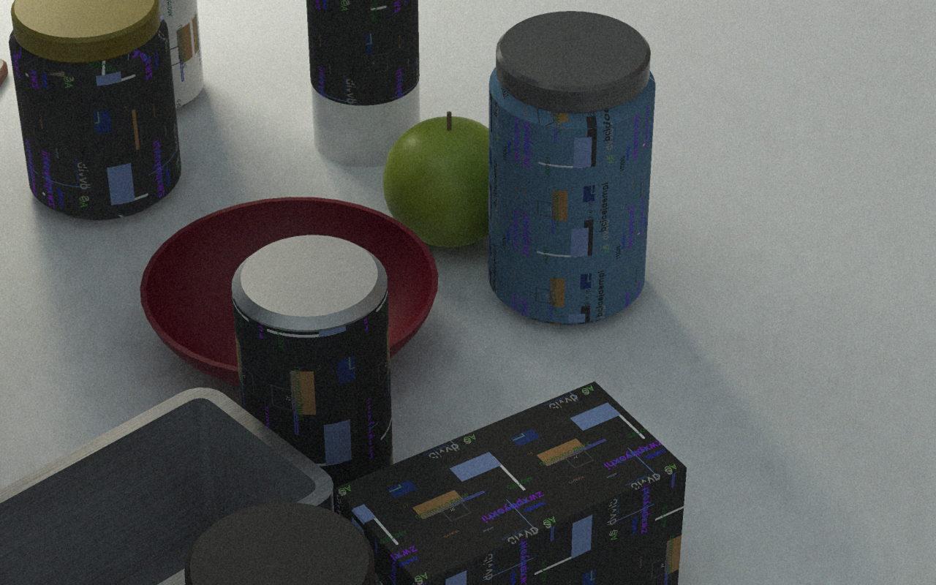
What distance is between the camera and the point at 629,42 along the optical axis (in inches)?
41.58

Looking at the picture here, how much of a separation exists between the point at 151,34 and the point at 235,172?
11.0cm

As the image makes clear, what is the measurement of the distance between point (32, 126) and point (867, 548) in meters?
0.48

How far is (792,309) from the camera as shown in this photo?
44.06 inches

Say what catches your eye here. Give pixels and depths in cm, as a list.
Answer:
- can (317,351): 92.2 cm

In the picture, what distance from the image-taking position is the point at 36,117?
3.767ft

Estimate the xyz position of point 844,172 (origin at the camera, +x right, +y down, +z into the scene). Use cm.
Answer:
(20.7, -6.6, 121.8)

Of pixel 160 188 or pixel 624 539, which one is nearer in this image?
pixel 624 539

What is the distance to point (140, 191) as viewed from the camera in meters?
1.17

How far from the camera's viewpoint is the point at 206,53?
1.32m

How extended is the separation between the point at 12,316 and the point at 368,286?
26.3 centimetres

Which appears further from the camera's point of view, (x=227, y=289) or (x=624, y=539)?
(x=227, y=289)

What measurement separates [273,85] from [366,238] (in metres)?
0.20

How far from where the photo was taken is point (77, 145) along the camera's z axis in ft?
3.77

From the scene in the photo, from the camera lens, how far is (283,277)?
0.94m

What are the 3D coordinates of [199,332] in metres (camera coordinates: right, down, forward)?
(-0.132, 0.020, 1.093)

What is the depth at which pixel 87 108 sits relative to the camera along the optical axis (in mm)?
1134

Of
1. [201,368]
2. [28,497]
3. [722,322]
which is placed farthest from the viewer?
[722,322]
